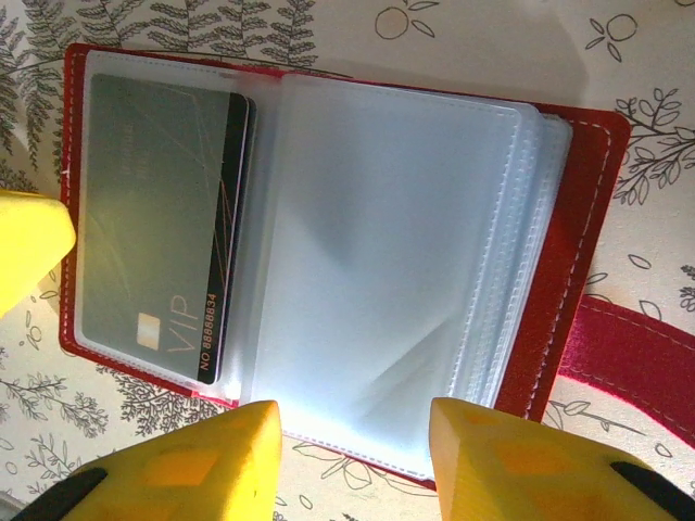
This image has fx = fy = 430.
As the crow flies, the grey card seen at x=152, y=239 to the card holder seen at x=559, y=282 is 11 cm.
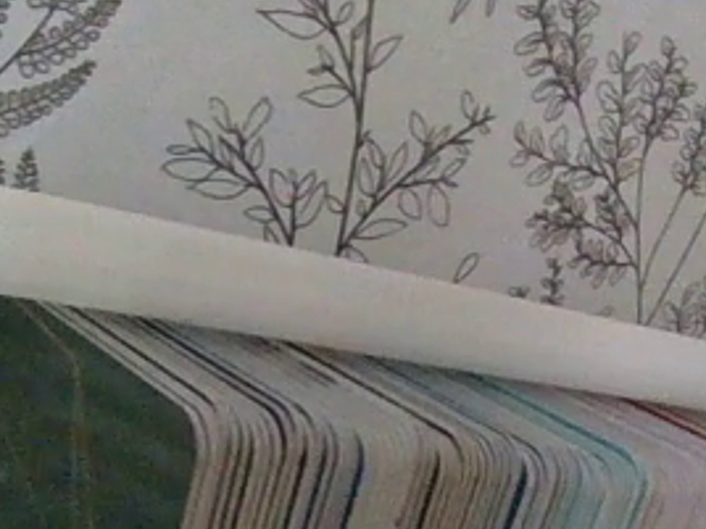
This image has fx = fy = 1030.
As the crow flies, the white slotted tray seen at x=217, y=269 to the spot at pixel x=580, y=375 is 5 cm.
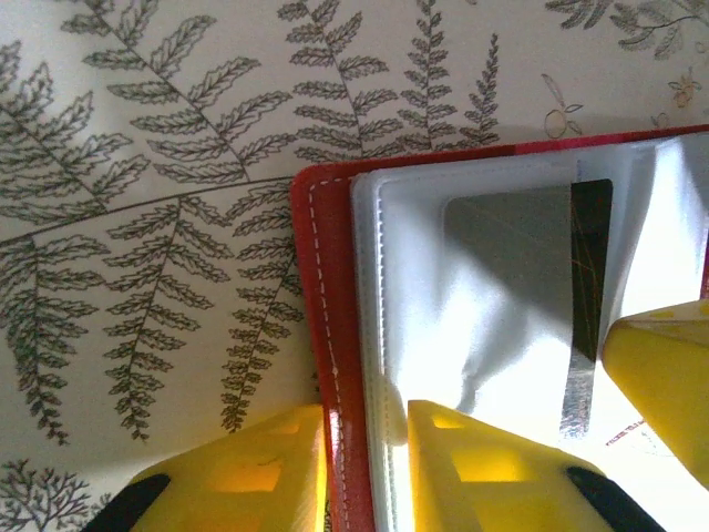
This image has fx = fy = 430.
As the crow flies, the spot at pixel x=78, y=174 to the small red book-like card holder seen at x=319, y=277 is 5 cm.
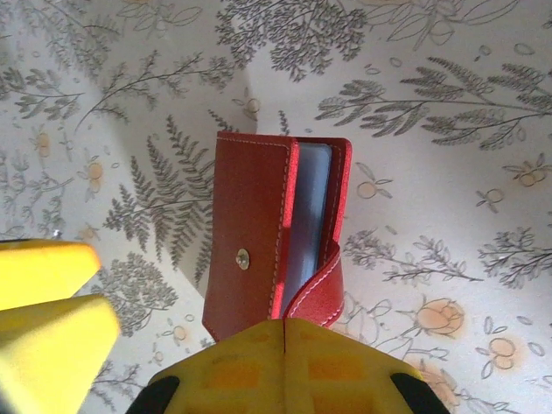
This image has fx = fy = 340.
As the crow flies, the card holder seen at x=259, y=260 to the spot at pixel x=73, y=178 is 18 cm.
